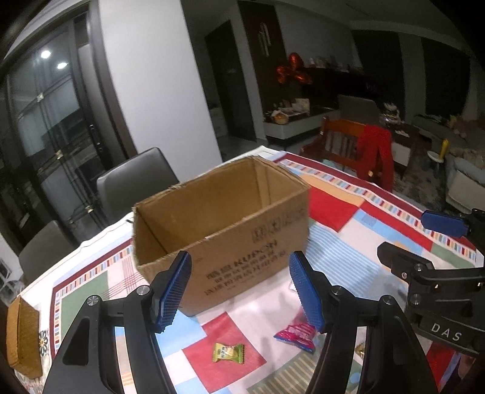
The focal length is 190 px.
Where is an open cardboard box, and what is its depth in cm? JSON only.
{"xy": [242, 230], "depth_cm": 20.1}
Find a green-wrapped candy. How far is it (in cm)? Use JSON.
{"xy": [228, 352], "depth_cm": 19.5}
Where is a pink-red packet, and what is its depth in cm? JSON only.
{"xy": [296, 332], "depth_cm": 19.0}
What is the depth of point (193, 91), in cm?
111.8
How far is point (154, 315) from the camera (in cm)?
6.5
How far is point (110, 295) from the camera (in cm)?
30.7
